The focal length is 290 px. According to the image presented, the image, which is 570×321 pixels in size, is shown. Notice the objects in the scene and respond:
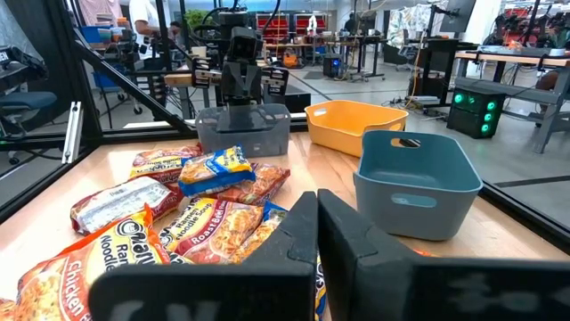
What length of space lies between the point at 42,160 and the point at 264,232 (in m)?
0.596

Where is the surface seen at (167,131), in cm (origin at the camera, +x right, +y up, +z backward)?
(-29.3, 7.5, -72.6)

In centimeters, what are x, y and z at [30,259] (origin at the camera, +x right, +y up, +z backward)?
(-30.4, -11.7, -34.3)

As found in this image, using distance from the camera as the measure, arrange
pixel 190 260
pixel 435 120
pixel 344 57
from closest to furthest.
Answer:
pixel 190 260 < pixel 435 120 < pixel 344 57

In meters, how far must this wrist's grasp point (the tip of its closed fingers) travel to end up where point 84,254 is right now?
0.216

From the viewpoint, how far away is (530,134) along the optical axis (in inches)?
118.30

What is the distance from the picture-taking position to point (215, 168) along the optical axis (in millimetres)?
419

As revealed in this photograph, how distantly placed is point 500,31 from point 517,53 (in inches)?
25.13

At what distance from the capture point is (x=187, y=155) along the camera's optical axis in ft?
1.817

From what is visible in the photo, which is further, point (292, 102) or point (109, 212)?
point (292, 102)

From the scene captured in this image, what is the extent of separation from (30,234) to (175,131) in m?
0.389

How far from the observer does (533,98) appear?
8.096 ft

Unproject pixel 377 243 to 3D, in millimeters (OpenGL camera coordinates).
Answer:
(22, -19, -67)

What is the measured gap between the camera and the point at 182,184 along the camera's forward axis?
409 millimetres

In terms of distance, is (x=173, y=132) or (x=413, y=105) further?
(x=413, y=105)

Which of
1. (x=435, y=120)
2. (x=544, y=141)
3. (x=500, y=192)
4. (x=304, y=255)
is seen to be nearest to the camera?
(x=304, y=255)

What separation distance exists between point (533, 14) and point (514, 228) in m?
3.368

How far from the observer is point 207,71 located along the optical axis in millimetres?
545

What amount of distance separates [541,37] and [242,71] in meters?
3.340

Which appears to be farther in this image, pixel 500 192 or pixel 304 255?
pixel 500 192

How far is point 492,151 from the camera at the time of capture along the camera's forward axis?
2.632 m

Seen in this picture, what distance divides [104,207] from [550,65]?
9.888 ft

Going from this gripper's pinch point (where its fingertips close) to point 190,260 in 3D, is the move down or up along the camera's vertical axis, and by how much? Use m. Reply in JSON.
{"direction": "down", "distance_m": 0.084}

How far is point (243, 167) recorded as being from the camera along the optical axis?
41.6 centimetres

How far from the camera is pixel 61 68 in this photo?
62.1 cm

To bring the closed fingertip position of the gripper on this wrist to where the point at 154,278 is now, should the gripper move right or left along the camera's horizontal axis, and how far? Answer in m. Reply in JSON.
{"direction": "left", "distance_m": 0.026}

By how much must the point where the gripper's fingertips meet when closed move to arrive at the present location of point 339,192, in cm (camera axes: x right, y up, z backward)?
(8.1, -3.2, -37.0)
